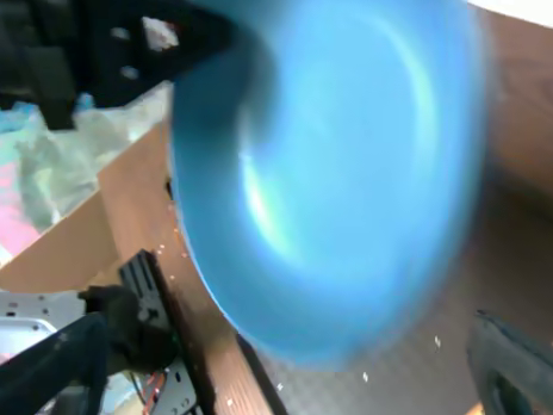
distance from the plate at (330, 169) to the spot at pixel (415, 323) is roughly 31.2cm
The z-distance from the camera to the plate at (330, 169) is 19.5cm.
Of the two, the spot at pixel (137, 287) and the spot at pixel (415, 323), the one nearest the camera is the spot at pixel (415, 323).
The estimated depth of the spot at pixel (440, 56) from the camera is 12.9cm.
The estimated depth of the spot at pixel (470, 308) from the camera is 41.6cm.
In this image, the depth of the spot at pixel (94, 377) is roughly 9.0cm.
